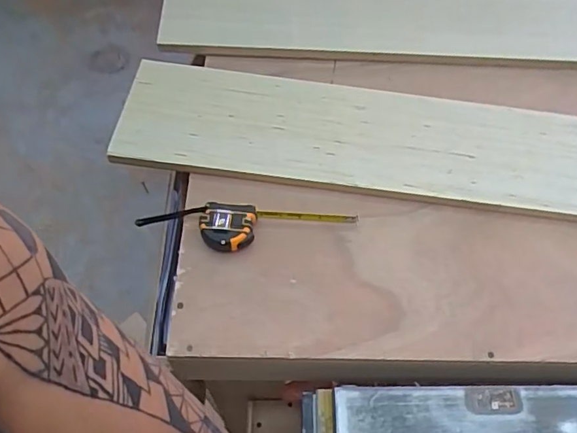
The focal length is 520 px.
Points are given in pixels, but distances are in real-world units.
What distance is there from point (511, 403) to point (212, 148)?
483 mm

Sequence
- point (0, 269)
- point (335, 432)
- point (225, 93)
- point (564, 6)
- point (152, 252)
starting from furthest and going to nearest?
point (152, 252) > point (564, 6) > point (225, 93) > point (335, 432) > point (0, 269)

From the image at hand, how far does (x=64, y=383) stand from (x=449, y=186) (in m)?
0.566

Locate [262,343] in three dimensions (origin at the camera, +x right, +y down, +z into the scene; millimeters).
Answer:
(-30, 145, 598)

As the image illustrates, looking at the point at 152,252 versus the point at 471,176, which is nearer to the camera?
the point at 471,176

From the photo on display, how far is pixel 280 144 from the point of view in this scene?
2.365ft

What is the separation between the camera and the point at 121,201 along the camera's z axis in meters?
1.698

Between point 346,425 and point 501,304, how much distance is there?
24.4 cm

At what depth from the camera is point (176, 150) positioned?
69.5cm

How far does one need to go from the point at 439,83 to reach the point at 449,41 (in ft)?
0.550

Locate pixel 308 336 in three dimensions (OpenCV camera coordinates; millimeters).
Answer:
(24, 140, 607)

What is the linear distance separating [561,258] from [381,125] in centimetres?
30.0

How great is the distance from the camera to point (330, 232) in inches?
26.53

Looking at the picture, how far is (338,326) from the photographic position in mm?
617

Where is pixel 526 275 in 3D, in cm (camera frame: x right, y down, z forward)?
(30.3, 7.5, 64.7)

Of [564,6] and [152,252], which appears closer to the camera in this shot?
[564,6]

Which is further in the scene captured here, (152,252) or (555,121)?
(152,252)

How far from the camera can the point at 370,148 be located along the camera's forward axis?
0.721m

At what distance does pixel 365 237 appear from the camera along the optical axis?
0.672 meters

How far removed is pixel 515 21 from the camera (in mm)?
896

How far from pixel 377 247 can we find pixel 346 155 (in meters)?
0.139

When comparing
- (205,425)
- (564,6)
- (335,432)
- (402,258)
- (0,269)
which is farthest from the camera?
(564,6)

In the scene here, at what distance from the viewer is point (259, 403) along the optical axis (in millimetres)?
875
